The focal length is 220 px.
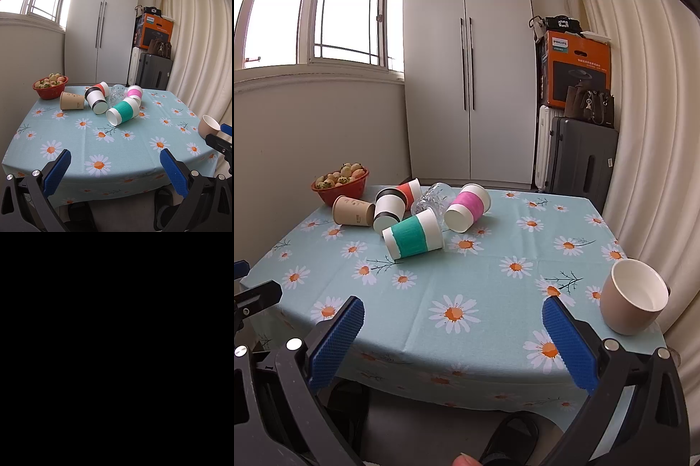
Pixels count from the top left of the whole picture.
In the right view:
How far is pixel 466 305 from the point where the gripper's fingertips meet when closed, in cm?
17.3

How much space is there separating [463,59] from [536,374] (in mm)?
1780

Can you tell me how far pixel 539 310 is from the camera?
27.9 cm

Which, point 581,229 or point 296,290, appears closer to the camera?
point 296,290

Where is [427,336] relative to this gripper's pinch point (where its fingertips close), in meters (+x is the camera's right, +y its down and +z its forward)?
(-0.038, 0.087, 0.118)

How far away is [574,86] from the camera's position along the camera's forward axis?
1.021 m

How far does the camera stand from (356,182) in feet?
1.747

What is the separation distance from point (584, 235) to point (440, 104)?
1.502 meters

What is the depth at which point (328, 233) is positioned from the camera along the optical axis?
442mm

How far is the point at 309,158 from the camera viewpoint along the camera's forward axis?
0.738 m

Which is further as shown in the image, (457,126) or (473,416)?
(457,126)

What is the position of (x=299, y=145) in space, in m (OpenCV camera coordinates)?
(-0.680, -0.369, 0.662)

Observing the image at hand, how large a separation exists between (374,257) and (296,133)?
0.731m

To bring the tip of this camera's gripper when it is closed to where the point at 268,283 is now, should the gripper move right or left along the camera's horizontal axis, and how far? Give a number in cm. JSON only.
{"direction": "left", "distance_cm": 13.8}

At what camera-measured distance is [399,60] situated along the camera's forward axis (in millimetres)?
1292

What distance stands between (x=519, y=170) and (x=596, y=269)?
1465 mm

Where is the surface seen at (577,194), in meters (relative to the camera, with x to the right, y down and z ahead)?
(0.658, -0.228, 1.173)

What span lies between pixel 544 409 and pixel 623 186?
3.800 ft

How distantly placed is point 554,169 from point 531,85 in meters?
0.682

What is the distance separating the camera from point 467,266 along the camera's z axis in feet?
1.172

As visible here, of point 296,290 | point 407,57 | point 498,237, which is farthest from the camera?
point 407,57

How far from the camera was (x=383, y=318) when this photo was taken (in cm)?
26.4

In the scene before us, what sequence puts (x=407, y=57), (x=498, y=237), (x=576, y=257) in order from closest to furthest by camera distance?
(x=576, y=257) → (x=498, y=237) → (x=407, y=57)

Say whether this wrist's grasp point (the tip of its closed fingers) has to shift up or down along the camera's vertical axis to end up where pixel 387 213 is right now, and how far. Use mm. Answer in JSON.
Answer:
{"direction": "up", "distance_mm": 77}

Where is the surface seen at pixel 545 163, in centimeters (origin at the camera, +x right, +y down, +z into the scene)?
(54.0, -47.1, 137.6)

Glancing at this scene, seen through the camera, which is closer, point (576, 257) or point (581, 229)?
point (576, 257)

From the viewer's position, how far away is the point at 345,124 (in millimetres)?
932
